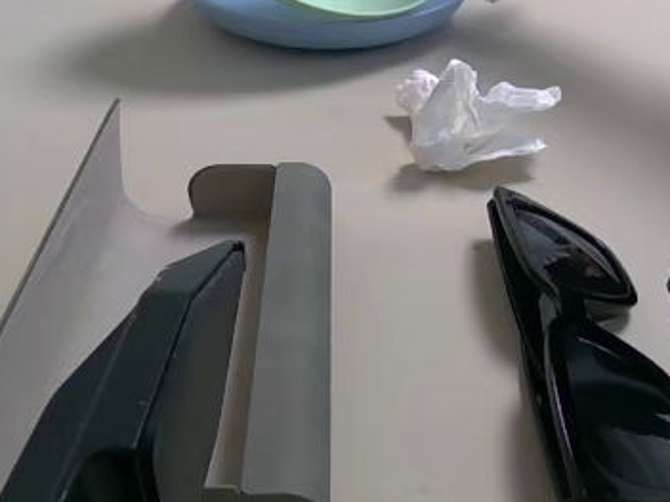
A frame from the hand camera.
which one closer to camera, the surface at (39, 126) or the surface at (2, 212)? surface at (2, 212)
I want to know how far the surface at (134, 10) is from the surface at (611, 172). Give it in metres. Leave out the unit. 0.333
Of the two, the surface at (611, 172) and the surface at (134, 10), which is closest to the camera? surface at (611, 172)
